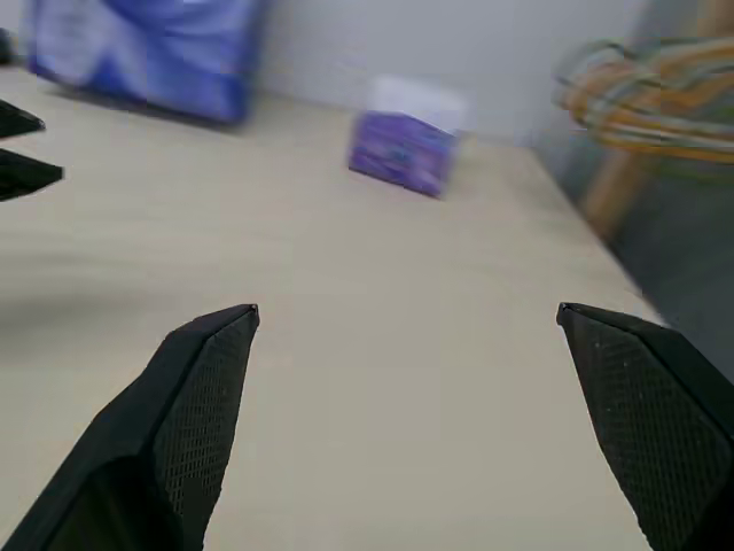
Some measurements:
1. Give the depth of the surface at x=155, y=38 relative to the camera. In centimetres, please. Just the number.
50.0
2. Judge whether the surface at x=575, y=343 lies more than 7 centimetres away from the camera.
Yes.
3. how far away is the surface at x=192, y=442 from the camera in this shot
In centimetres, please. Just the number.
6.8
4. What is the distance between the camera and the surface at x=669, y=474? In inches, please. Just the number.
2.6
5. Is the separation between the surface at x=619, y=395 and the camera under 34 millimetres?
No.
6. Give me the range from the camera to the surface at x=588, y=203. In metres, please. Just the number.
0.595
